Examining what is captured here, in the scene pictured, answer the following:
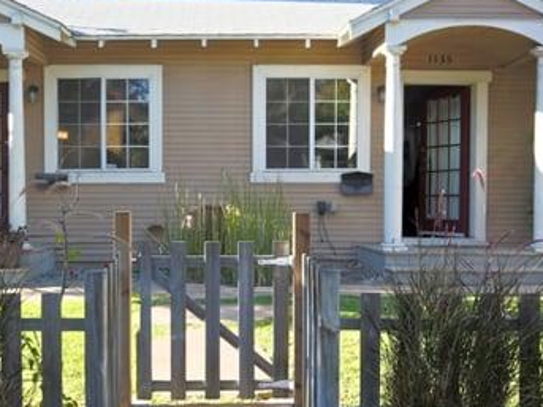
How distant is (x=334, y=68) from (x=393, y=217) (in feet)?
8.32

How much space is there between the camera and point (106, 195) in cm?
1196

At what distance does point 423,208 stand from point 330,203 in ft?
9.37

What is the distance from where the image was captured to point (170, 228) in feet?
38.2

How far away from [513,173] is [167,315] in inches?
271

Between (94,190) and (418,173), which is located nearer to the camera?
(94,190)

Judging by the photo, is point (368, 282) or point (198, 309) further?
point (368, 282)

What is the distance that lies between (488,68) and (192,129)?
4493mm

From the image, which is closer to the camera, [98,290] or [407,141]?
[98,290]

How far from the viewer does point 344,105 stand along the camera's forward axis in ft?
40.4

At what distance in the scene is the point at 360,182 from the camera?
39.8 ft

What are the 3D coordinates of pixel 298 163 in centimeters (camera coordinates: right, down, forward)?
(39, -58, 1222)

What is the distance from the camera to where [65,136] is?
473 inches

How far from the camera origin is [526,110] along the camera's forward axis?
12701mm

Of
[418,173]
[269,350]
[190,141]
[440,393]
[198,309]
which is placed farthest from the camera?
[418,173]

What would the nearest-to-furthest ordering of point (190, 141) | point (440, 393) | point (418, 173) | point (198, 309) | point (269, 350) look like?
point (440, 393) < point (198, 309) < point (269, 350) < point (190, 141) < point (418, 173)

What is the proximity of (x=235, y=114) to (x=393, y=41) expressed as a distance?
2631 millimetres

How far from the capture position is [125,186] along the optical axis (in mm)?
11987

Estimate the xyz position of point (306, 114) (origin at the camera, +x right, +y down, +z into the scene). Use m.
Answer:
(0.51, -1.30, 12.22)

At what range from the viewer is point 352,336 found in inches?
261

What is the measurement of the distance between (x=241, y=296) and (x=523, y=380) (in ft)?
5.84

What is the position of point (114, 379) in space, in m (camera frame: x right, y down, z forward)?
(-0.73, 0.82, 3.79)

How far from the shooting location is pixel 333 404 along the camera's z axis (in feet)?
10.8
